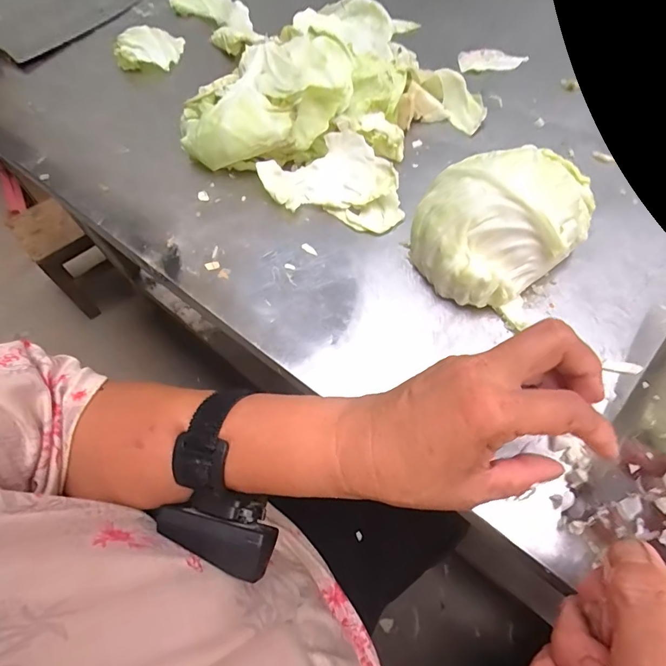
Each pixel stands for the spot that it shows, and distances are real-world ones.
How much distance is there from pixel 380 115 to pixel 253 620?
415mm

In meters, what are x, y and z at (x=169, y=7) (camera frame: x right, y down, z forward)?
(-0.220, -0.437, 0.563)

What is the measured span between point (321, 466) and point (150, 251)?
0.775 ft

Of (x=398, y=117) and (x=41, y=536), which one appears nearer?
(x=41, y=536)

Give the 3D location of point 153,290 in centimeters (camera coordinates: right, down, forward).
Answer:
(-45.4, -10.8, 106.2)

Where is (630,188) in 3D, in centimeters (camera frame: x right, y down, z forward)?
(25.9, -12.5, 36.5)

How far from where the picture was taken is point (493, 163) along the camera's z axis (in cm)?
28.3

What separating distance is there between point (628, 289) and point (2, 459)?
419 millimetres

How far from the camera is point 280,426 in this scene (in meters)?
0.234

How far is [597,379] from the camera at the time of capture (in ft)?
0.707

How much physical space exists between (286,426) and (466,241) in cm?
16.9

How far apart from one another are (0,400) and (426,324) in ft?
0.856

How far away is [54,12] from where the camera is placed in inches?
22.15

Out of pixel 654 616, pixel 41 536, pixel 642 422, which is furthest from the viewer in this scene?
pixel 642 422

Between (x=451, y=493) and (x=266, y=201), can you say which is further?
(x=266, y=201)

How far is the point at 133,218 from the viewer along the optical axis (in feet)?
1.184

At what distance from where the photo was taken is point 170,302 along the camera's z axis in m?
1.029

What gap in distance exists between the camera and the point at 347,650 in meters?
0.334

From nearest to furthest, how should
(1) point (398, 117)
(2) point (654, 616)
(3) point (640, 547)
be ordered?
(2) point (654, 616) → (3) point (640, 547) → (1) point (398, 117)

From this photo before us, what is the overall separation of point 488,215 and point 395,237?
0.287ft

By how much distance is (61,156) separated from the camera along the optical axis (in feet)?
1.328

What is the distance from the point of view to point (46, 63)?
502 millimetres

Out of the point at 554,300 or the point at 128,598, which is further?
the point at 554,300
